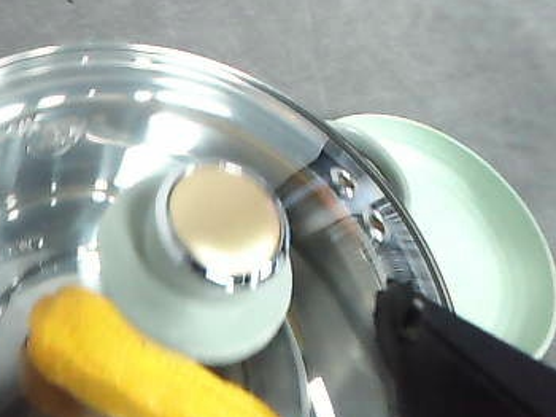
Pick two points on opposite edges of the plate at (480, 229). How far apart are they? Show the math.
Actual span ≈ 18.9 cm
Opposite edges: (396, 116), (548, 344)
Span in pixels = √((548 - 396)² + (344 - 116)²) = 274 px
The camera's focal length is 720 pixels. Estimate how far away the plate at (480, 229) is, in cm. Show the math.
Distance = focal length × actual span / span in pixels = 720 × 18.9 / 274 = 49.7 cm
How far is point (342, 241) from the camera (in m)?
0.345
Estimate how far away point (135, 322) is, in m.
0.231
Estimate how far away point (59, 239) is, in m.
0.353
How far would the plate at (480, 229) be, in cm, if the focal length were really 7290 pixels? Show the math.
Distance = focal length × actual span / span in pixels = 7290 × 18.9 / 274 = 502.9 cm
